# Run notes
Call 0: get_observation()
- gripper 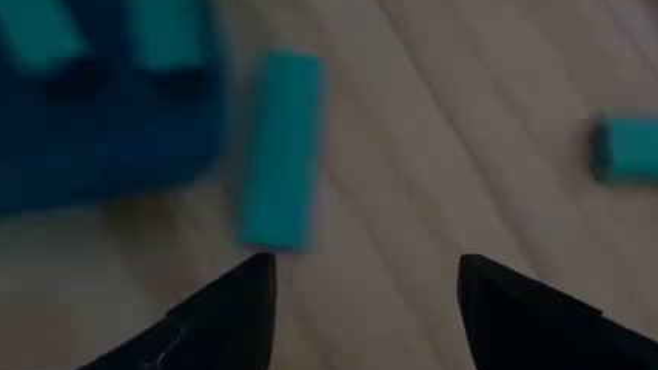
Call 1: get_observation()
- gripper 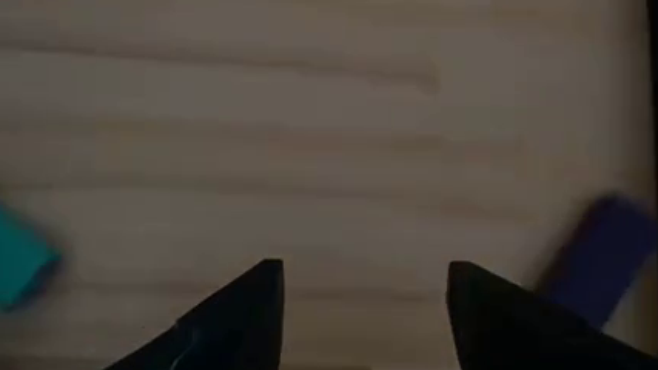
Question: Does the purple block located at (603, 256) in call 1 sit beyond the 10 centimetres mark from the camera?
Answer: yes

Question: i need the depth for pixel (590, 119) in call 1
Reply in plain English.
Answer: 21.1 centimetres or so.

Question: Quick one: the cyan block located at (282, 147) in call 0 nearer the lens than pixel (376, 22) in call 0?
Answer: yes

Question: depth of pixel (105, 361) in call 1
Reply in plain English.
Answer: 18.8 centimetres or so.

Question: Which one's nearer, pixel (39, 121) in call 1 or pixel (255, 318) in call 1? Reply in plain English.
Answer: pixel (255, 318) in call 1

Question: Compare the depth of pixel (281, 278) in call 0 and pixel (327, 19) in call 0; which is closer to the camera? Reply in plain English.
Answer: Pixel (281, 278) in call 0 is closer to the camera.

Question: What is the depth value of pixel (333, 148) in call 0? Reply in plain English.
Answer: Somewhere near 20.7 centimetres.

